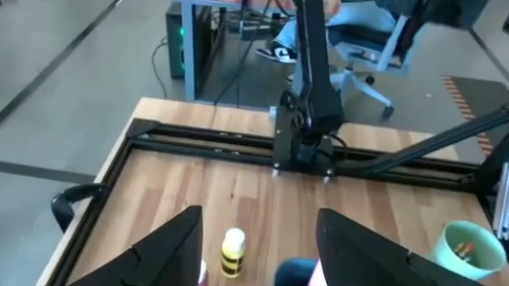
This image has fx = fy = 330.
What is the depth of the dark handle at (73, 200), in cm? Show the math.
Real span ≈ 9.0 cm
Edge pixels: (54, 217), (92, 184)
Span in pixels = √((92 − 54)² + (217 − 184)²) = 50 px
Depth = focal length × real span / span in pixels = 330 × 9.0 / 50 = 59.4 cm
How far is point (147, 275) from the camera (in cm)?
6.3
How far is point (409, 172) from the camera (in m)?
0.69
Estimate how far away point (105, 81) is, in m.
2.35
